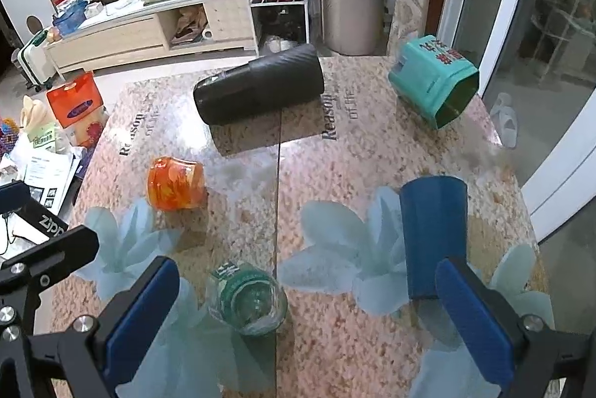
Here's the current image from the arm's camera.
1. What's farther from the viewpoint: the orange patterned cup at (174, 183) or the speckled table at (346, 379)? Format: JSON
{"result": "orange patterned cup"}
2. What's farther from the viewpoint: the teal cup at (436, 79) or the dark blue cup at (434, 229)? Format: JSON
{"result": "teal cup"}
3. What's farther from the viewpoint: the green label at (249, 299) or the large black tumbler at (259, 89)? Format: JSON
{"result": "large black tumbler"}
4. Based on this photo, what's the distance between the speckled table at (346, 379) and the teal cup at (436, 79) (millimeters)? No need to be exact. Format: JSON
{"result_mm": 354}
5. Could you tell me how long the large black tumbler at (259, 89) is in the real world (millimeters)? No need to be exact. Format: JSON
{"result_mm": 178}
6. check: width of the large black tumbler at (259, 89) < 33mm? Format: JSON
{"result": false}
